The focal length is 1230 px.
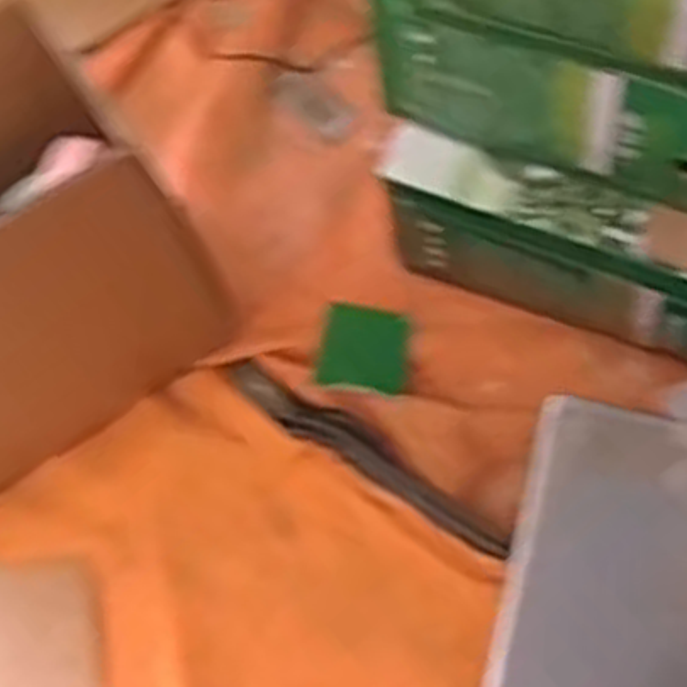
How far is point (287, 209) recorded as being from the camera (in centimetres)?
96.1

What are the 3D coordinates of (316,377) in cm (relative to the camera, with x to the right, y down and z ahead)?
(-1.9, 2.2, 89.1)

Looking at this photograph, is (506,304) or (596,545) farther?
(506,304)

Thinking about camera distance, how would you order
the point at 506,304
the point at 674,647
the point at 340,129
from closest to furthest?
the point at 674,647 < the point at 506,304 < the point at 340,129

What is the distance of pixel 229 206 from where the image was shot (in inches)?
38.17

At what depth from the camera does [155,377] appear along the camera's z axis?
89.6 cm

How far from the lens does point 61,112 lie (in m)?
0.75

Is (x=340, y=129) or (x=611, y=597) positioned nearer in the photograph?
(x=611, y=597)

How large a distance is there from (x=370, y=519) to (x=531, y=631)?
170 millimetres

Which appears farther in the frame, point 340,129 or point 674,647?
point 340,129

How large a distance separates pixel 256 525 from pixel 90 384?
14.9 centimetres

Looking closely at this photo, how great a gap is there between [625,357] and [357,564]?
0.768ft

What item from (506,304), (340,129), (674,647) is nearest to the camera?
(674,647)

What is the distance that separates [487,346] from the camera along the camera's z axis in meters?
0.89

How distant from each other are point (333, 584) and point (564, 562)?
7.17 inches

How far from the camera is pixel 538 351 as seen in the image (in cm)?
88.5

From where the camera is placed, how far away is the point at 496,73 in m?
0.73

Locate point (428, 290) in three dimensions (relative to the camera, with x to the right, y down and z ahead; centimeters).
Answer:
(6.3, -3.9, 90.8)

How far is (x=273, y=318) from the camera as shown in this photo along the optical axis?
92.4 centimetres

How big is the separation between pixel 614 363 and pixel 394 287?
6.67 inches

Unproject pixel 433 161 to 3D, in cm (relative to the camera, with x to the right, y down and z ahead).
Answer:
(6.0, -12.2, 81.8)

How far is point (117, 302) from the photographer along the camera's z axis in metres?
0.82

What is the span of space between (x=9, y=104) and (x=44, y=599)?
32.7cm
